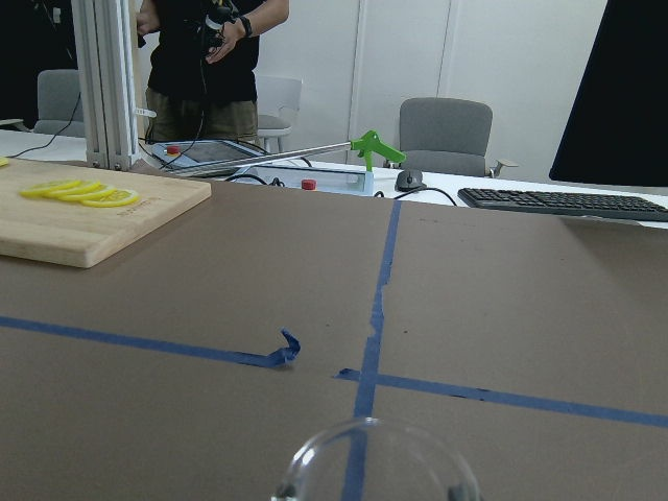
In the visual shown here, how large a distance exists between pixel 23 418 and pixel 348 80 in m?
2.398

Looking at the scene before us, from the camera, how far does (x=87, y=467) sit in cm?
21.4

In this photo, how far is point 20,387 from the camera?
258 mm

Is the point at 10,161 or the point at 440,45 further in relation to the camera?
the point at 440,45

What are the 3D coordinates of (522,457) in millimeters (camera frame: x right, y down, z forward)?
(92, 103, 237)

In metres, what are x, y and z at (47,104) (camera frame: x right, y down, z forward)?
(-1.421, -0.711, 2.377)

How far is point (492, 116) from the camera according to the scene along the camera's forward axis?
2.290 metres

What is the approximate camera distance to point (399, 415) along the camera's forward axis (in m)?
0.259

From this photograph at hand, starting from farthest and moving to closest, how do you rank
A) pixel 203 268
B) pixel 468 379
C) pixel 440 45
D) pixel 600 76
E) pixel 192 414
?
pixel 440 45 → pixel 600 76 → pixel 203 268 → pixel 468 379 → pixel 192 414

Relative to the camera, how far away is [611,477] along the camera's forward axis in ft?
0.752

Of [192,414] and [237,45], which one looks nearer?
[192,414]

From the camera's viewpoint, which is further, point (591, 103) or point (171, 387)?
point (591, 103)

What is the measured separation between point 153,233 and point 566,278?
398 millimetres

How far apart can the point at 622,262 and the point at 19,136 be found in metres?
1.552

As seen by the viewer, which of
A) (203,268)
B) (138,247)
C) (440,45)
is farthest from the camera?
(440,45)

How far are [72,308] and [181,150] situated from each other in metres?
0.928

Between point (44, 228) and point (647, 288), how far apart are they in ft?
1.785

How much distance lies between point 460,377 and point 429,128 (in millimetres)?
2138

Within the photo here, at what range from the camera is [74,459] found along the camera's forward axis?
21.7cm

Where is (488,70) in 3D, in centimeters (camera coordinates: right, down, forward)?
(74.5, -86.5, 233.8)

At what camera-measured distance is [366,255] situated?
0.468 m

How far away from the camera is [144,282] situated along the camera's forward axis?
1.257ft

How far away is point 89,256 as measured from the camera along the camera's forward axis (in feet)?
1.287
